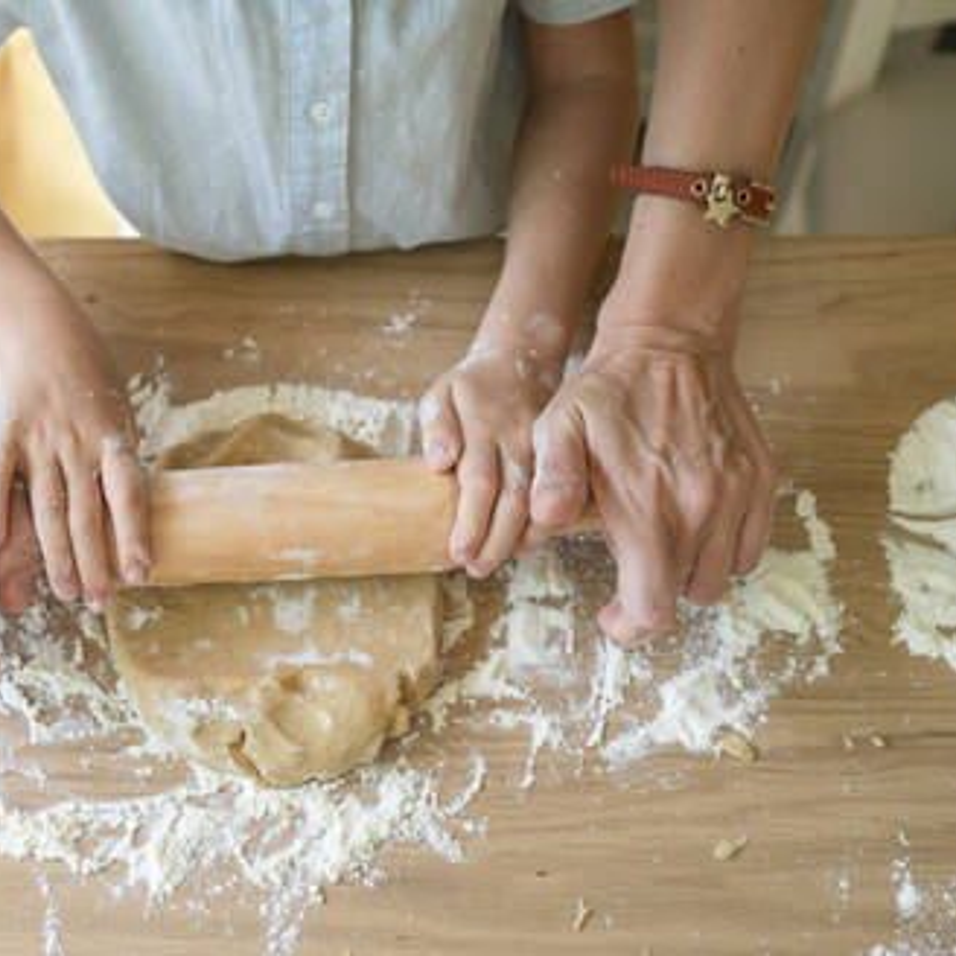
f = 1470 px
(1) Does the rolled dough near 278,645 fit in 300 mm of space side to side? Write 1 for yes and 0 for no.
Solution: 1
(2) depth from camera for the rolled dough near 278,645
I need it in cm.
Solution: 60 cm
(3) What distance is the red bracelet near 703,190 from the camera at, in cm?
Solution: 61 cm
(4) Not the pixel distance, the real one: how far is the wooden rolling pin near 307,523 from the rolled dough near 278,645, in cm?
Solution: 6 cm
